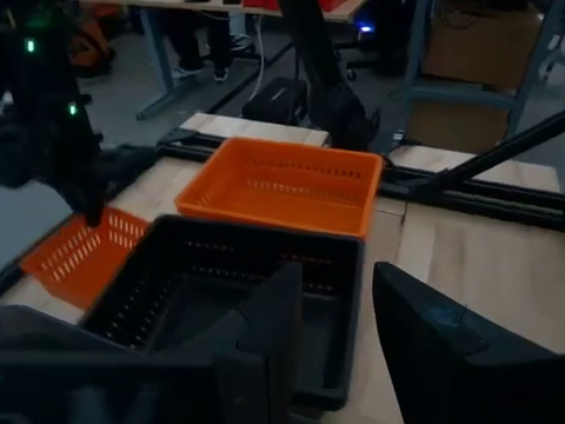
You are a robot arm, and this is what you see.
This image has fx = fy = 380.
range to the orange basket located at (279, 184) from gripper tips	0.290 m.
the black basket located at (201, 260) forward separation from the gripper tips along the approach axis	0.175 m.
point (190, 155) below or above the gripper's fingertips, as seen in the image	Above.
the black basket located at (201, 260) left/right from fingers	0.095 m left.
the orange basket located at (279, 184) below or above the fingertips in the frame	Above.
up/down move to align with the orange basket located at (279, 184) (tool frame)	0.048 m down.
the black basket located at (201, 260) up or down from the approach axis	Down.
